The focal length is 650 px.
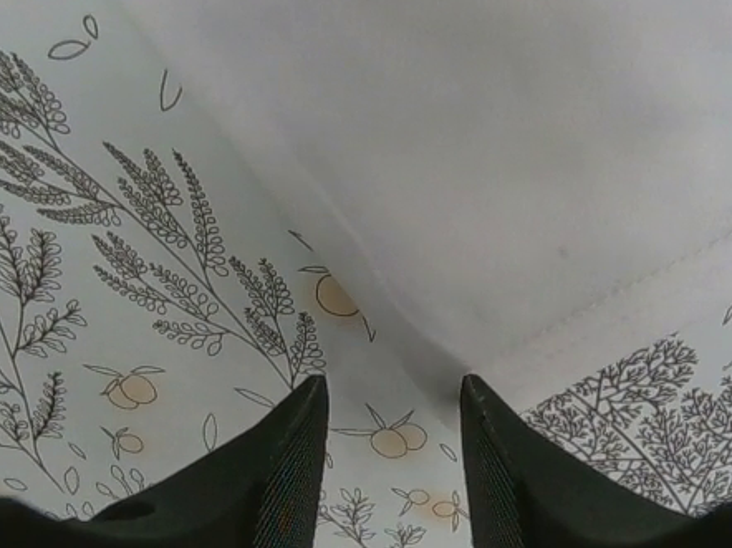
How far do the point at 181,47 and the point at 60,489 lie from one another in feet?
0.44

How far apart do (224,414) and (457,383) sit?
0.06 metres

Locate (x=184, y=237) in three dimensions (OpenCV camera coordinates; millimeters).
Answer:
(-39, -8, 142)

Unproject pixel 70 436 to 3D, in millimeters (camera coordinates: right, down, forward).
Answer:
(-79, 44, 176)

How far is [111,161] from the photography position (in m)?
0.13

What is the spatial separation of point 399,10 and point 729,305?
0.315 feet

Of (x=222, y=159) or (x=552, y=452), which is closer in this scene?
(x=552, y=452)

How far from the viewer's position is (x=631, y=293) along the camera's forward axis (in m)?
0.14

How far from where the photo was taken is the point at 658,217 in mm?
132

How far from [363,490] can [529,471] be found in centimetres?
10.2

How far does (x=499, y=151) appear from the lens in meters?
0.13

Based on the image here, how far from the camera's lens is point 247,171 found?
133 millimetres

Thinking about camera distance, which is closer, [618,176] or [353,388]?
[618,176]

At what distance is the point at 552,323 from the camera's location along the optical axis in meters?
0.15

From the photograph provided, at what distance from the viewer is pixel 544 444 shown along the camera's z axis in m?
0.10

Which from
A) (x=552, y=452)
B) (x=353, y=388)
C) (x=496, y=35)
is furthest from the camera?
(x=353, y=388)

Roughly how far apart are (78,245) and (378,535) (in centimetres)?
11.7

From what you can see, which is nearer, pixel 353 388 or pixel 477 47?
pixel 477 47

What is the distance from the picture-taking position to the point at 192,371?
16.2 cm

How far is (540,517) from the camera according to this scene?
2.73 inches

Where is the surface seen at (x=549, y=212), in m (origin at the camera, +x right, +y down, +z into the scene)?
(0.038, -0.013, 0.133)

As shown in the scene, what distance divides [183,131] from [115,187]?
0.067 ft

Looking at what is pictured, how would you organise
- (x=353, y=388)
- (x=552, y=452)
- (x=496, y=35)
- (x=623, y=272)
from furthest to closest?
(x=353, y=388) > (x=623, y=272) > (x=496, y=35) > (x=552, y=452)
